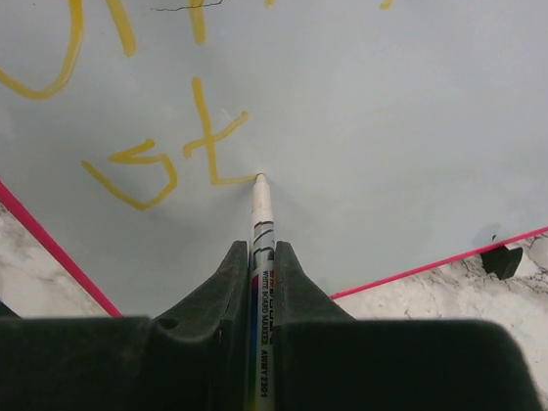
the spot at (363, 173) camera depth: 20.3 cm.
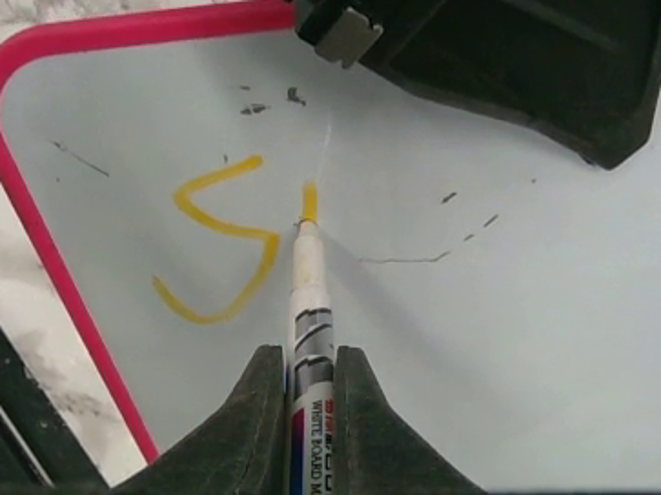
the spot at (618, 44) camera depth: 14.0 cm.
